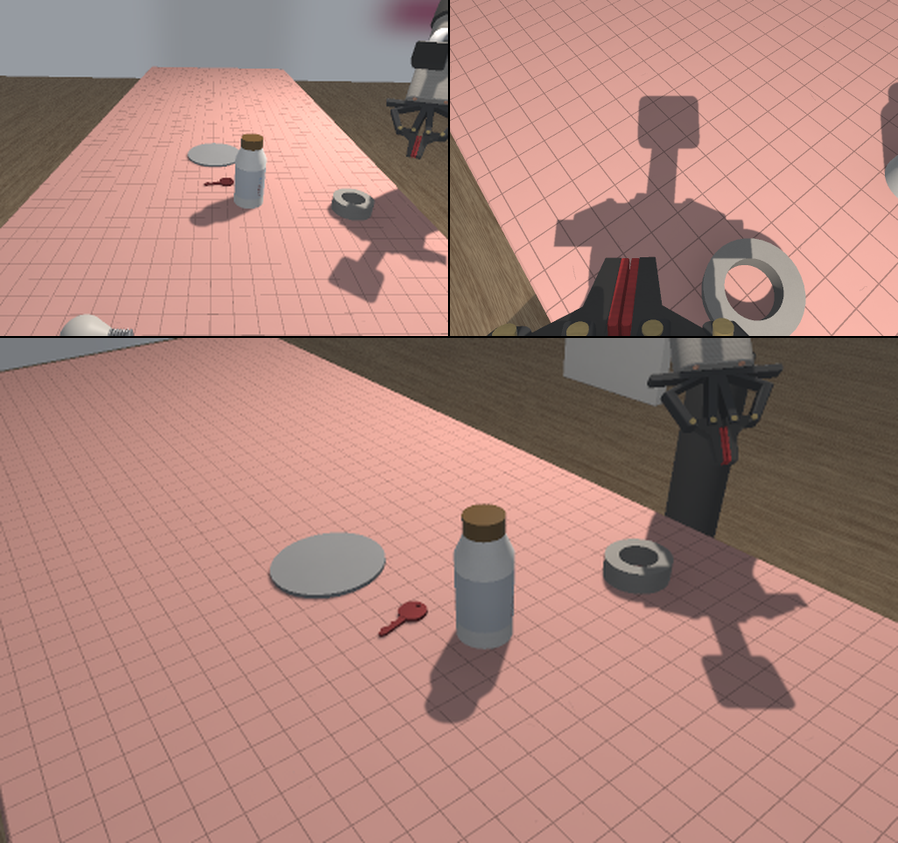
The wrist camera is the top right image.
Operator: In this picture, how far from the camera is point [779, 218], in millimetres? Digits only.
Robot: 207
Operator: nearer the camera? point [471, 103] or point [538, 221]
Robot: point [538, 221]
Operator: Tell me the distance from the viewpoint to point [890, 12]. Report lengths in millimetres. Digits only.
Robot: 306
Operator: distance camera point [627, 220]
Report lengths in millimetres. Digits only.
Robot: 208
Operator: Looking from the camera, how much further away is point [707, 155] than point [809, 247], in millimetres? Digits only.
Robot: 34
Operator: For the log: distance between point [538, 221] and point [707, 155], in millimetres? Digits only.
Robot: 127
